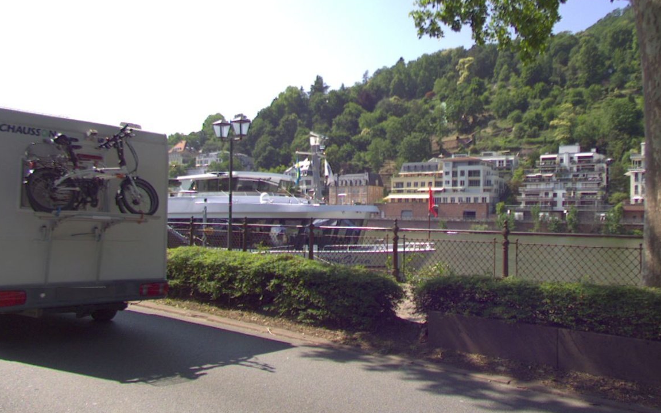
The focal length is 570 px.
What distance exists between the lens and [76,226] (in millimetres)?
6233

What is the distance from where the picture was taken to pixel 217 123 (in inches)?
600

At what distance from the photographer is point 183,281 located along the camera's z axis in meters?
7.17

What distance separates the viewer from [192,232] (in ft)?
23.9

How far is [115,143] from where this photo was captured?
21.5ft

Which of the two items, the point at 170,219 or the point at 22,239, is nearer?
the point at 22,239

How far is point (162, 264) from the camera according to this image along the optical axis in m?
6.96

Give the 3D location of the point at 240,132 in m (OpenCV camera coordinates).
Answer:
(-2.28, -1.83, 14.66)

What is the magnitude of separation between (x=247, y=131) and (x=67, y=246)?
29.5ft

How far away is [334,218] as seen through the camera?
30017 mm

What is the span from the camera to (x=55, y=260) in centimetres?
604

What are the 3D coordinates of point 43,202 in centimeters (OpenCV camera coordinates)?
(-294, -4, 600)

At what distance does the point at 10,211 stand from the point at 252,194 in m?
27.7

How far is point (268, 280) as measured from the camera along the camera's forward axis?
8.34m

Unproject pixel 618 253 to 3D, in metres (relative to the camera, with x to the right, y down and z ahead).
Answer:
(4.62, 0.73, 8.98)

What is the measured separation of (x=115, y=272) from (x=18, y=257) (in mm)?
1013

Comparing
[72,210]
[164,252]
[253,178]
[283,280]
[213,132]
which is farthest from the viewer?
[253,178]

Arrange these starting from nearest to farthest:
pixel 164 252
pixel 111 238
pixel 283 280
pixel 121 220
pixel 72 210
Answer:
1. pixel 72 210
2. pixel 121 220
3. pixel 111 238
4. pixel 164 252
5. pixel 283 280

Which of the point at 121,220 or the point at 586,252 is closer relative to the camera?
the point at 121,220

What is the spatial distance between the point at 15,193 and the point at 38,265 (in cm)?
73

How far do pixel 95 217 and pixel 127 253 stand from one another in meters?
0.95

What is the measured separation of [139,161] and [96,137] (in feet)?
2.67

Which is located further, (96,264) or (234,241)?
(234,241)
